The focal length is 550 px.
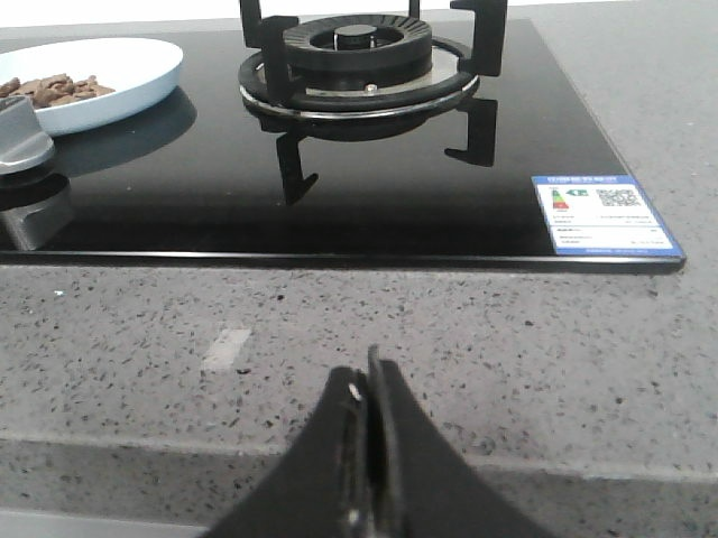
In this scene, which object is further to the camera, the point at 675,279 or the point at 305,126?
the point at 305,126

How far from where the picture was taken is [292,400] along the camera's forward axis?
0.561 feet

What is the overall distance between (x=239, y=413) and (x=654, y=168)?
9.43 inches

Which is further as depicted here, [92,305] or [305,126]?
[305,126]

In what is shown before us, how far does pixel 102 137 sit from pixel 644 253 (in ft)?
1.016

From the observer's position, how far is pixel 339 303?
0.209 meters

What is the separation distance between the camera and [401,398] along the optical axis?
0.312 feet

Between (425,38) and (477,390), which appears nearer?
(477,390)

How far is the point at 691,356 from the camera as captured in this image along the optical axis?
6.96 inches

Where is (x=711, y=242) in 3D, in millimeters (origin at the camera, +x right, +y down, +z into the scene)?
(146, -5, 228)

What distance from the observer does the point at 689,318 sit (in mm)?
191

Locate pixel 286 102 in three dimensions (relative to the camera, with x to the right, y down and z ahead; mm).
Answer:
(-44, -98, 355)

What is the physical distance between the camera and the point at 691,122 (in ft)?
1.085

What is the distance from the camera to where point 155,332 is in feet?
0.658

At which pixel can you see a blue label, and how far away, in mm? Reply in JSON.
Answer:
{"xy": [601, 211], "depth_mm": 239}

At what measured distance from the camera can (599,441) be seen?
0.502 feet

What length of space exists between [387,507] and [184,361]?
0.133 meters

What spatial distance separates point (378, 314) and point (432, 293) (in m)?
0.024
